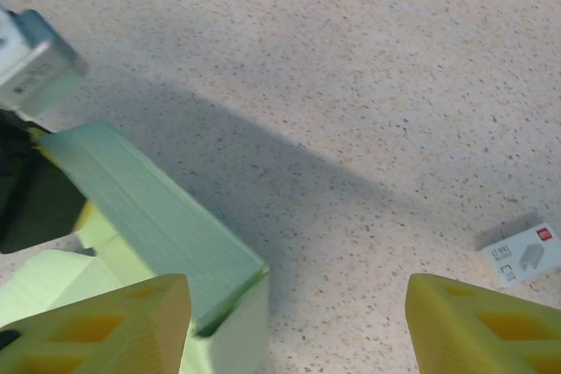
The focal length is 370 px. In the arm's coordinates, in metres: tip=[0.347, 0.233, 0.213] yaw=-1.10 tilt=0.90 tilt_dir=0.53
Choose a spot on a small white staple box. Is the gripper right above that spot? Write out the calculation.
Small white staple box: at (528, 254)
Going straight down, the gripper lands at: (316, 314)
Gap right in the picture ~ 0.157 m
Gap up in the picture ~ 0.039 m
Picture right, in the arm's axes = (cos(yaw), sin(yaw)) = (cos(-1.10), sin(-1.10)) = (0.454, -0.891)
Picture up, in the arm's axes = (-sin(yaw), cos(yaw)) = (0.891, 0.454)
Move = gap right * picture right + gap up * picture up = 0.157 * (0.454, -0.891) + 0.039 * (0.891, 0.454) = (0.106, -0.122) m
Target = tip + move = (0.347, 0.233) + (0.106, -0.122) = (0.453, 0.111) m
Length of the move = sqrt(0.106**2 + (-0.122)**2) = 0.162 m
Lined up (within 0.02 m)? 0.162 >= 0.02, so no
